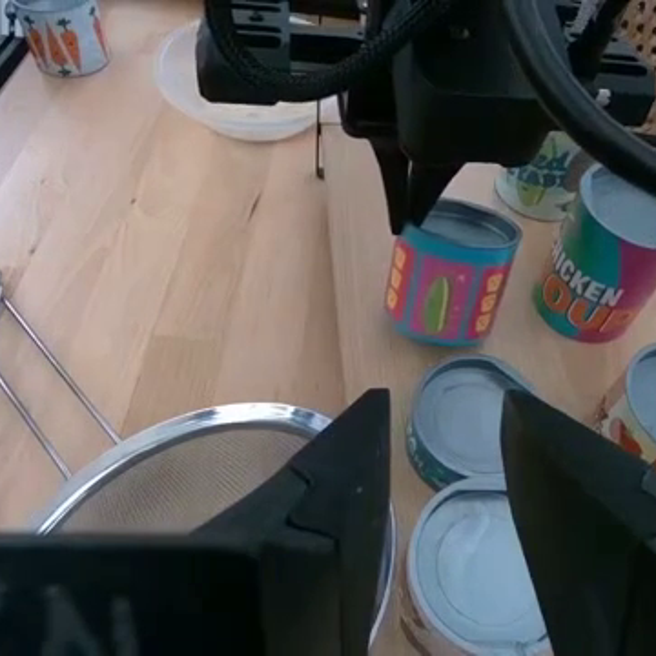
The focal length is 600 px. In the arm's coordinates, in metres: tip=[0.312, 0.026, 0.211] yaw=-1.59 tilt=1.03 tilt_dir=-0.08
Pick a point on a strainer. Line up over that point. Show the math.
Strainer: at (201, 478)
Spot straight below the gripper: (366, 652)
Error right in the image ~ -0.088 m
Error up in the image ~ 0.075 m
Image right, in the arm's axes = (cos(yaw), sin(yaw)) = (cos(-1.59), sin(-1.59)) = (-0.019, -1.000)
Image up, in the arm's axes = (-sin(yaw), cos(yaw)) = (1.000, -0.019)
Move = error right * image right + error up * image up = -0.088 * (-0.019, -1.000) + 0.075 * (1.000, -0.019) = (0.077, 0.087) m
Target = tip + move = (0.312, 0.026) + (0.077, 0.087) = (0.389, 0.113) m
Distance to move = sqrt(0.077**2 + 0.087**2) = 0.116 m
Lined up already (within 0.02 m)? 0.116 >= 0.02, so no
